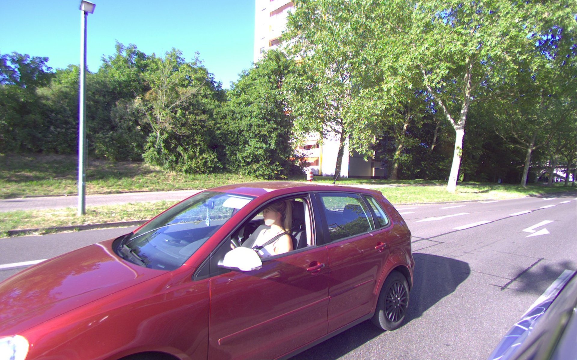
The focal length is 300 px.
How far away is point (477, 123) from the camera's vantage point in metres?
51.2

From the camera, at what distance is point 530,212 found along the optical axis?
43.7ft

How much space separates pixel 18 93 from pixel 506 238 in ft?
78.6

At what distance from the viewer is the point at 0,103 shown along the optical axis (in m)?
17.8

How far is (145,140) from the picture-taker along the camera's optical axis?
763 inches

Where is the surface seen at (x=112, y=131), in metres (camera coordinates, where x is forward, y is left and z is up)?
(19.42, 11.20, 2.82)

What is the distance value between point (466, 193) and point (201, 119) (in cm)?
2016

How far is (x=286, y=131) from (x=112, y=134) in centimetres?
1214

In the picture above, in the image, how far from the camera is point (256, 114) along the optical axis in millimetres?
22691

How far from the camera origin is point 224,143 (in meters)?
22.0

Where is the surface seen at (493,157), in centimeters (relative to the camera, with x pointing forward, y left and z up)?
(5200, -3638, 324)

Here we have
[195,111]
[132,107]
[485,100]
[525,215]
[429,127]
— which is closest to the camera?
[525,215]

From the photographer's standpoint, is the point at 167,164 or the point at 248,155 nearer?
the point at 167,164

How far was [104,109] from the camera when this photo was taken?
2078cm

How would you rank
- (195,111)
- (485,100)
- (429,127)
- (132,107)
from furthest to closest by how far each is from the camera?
(429,127) > (485,100) > (195,111) > (132,107)

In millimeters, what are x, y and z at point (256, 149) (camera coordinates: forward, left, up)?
(22070, 2115, 1907)

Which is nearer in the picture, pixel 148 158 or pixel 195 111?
pixel 148 158

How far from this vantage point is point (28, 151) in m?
17.2

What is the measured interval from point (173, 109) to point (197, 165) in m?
3.97

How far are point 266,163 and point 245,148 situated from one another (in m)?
1.97

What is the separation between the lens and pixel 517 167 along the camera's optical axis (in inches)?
2162

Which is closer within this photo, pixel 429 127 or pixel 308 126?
pixel 308 126

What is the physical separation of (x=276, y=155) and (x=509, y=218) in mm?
15530
